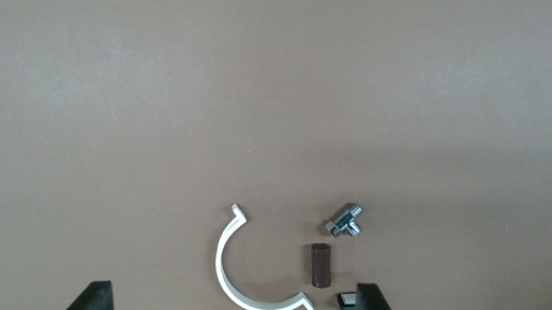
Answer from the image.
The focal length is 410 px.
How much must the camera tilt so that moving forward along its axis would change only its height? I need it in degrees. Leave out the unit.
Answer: 8
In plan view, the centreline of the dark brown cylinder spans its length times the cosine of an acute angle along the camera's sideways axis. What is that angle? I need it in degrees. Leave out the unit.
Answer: 89
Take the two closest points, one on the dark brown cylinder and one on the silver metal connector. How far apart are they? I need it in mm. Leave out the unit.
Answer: 16
